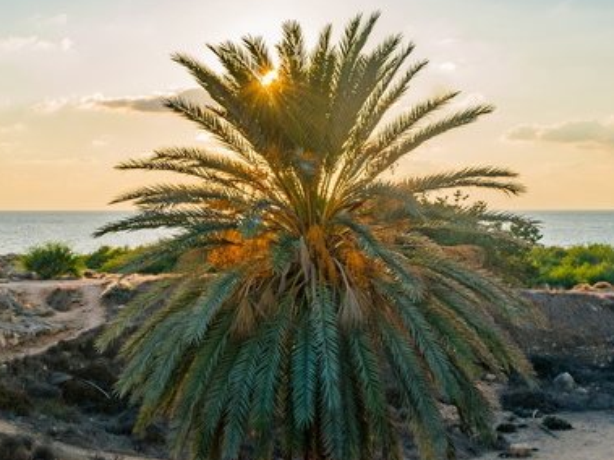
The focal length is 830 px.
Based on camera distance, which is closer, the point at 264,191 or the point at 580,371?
the point at 264,191

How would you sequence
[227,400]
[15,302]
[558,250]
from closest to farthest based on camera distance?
1. [227,400]
2. [15,302]
3. [558,250]

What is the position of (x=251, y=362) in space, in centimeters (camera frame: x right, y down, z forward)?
(-68, 162, 1006)

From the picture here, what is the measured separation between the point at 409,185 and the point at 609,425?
49.2 feet

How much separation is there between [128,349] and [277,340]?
2823mm

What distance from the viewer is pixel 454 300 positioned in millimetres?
10895

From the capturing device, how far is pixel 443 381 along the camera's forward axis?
10157 millimetres

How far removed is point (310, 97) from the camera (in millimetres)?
10936

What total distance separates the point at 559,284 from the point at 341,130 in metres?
36.1

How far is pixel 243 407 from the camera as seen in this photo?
982 cm

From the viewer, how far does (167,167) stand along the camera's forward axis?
11041 millimetres

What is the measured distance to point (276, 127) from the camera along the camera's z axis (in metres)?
11.1

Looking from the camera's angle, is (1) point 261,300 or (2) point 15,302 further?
(2) point 15,302

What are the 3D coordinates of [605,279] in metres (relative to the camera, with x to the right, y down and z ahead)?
(15.61, 2.69, 46.45)

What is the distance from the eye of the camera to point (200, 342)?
10497 millimetres

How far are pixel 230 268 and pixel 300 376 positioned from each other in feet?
6.44

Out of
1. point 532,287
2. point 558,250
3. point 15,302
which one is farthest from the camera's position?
point 558,250

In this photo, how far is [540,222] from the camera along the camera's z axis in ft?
39.3

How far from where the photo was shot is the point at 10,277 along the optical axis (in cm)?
3168

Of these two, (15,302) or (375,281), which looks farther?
(15,302)

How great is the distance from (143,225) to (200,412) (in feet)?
8.46

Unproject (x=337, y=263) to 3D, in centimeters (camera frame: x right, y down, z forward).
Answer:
(38, 43, 1086)

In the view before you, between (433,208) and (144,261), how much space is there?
12.9ft
